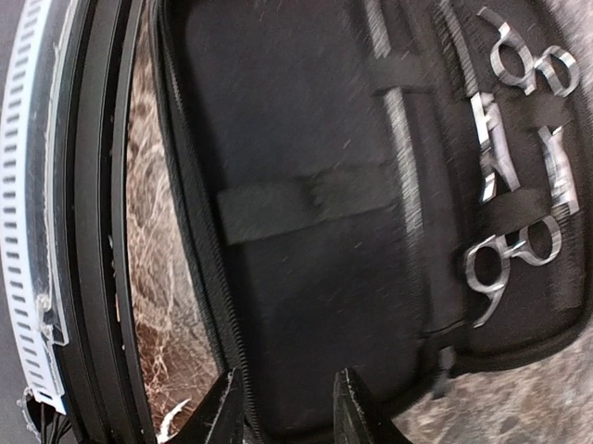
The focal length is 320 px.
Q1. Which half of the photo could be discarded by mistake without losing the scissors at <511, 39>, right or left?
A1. Left.

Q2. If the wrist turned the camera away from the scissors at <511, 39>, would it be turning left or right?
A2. Left.

